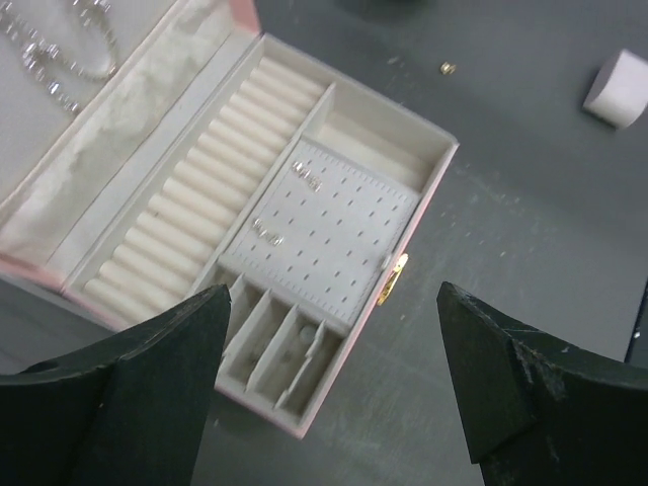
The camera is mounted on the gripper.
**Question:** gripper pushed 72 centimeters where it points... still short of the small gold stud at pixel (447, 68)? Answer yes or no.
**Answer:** no

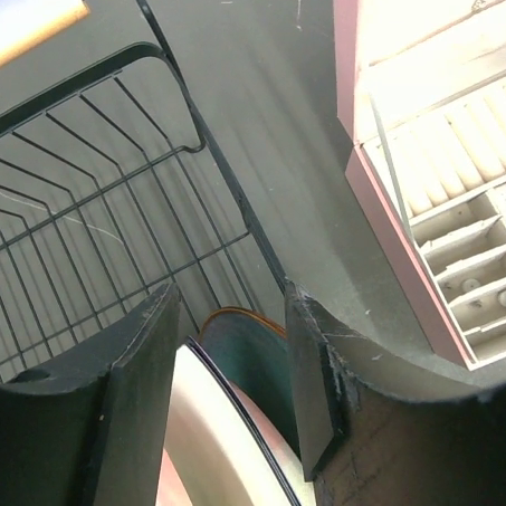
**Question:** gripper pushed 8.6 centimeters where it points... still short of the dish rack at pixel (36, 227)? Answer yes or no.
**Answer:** yes

